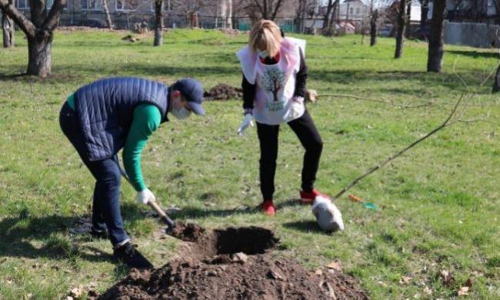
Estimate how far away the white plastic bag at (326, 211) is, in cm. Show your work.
Endpoints: (318, 195), (336, 231)
Actual size ≈ 34.4 cm
Apparent size = sqrt((336 - 318)^2 + (231 - 195)^2) = 40 px
Focal length ≈ 610 px
Distance from the camera = focal length * actual size / apparent size = 610 * 34.4 / 40 = 524.6 cm
